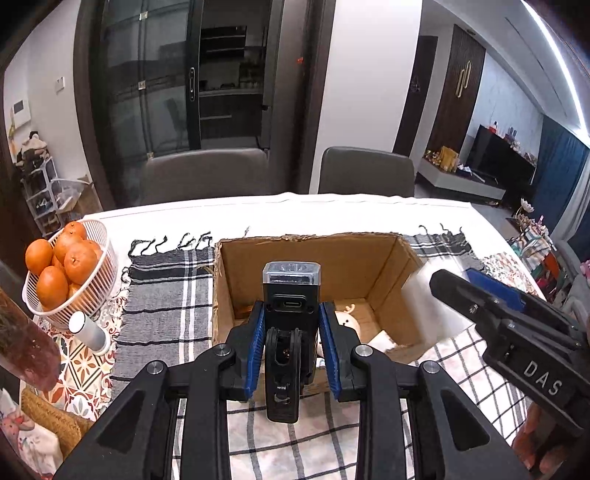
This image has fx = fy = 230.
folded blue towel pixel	No folded blue towel in this image
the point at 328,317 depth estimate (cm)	10.0
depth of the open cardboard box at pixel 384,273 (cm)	31.7
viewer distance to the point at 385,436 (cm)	4.0
